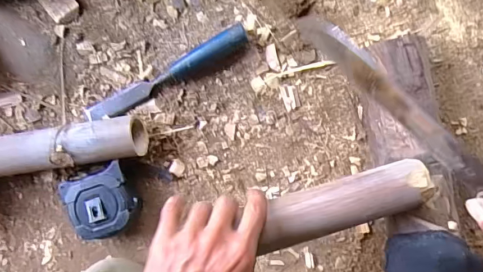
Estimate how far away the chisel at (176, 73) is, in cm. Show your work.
Edges: (89, 120), (245, 31)
Physical size ≈ 21.6 cm
Size in the image = √((245 - 89)² + (120 - 31)²) = 180 px
Focal length ≈ 400 px
Distance = focal length × physical size / size in the image = 400 × 21.6 / 180 = 48.0 cm
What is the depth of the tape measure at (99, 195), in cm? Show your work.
Edges: (71, 222), (135, 194)
Physical size ≈ 8.4 cm
Size in the image = √((135 - 71)² + (222 - 194)²) = 70 px
Distance = focal length × physical size / size in the image = 400 × 8.4 / 70 = 48.0 cm
